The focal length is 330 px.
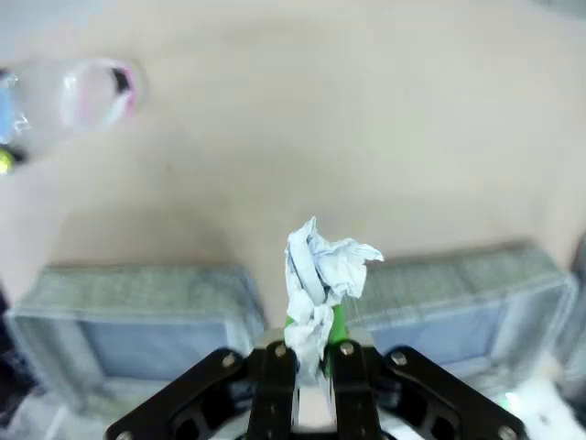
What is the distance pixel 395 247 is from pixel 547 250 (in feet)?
0.720

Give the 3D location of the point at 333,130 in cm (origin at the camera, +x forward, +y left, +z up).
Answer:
(27.5, -3.1, 8.0)

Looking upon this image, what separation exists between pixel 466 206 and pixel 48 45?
1.474 feet

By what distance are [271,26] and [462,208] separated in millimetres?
249

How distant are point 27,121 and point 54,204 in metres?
0.097

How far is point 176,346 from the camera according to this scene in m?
0.369

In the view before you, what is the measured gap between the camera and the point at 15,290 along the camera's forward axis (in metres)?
0.338

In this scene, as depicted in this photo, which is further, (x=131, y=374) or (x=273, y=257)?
(x=131, y=374)

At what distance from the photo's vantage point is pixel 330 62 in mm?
249

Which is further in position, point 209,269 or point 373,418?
point 209,269

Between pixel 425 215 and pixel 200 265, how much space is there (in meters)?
0.231

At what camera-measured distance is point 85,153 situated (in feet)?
0.890

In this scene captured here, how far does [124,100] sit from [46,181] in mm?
163

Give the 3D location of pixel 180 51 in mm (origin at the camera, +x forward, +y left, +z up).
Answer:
(239, 97, 144)

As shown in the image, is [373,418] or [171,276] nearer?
[373,418]

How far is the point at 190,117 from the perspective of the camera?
265 millimetres

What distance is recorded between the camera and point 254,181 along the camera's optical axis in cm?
29.2

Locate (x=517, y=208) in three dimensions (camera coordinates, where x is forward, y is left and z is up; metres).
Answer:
(0.312, -0.244, 0.018)

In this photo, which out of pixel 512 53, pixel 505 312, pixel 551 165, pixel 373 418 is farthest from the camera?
pixel 505 312

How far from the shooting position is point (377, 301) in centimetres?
27.4

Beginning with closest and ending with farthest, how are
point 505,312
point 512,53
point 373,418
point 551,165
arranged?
point 373,418, point 512,53, point 551,165, point 505,312

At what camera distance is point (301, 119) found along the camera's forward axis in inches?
10.60

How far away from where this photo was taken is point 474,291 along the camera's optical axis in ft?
0.870
